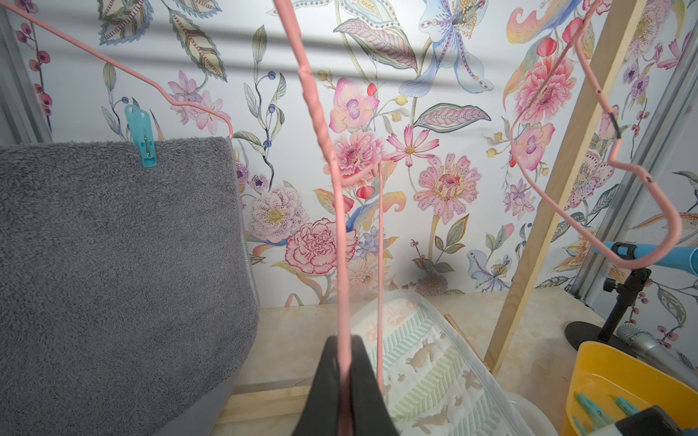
- the surface at <391, 76> range from camera: 437mm
- Euclidean the surface at <391, 76>–the surface at <151, 139>: 372mm
- measured distance the surface at <496, 391> to the surface at <501, 290>: 481mm
- depth separation the surface at <160, 212> to the surface at <501, 290>: 402mm
- true distance the surface at <101, 49> to the surface at <160, 212>: 280mm
- the surface at <516, 134> distance from lens: 519mm
- the surface at <496, 391> distance from viewpoint: 278mm
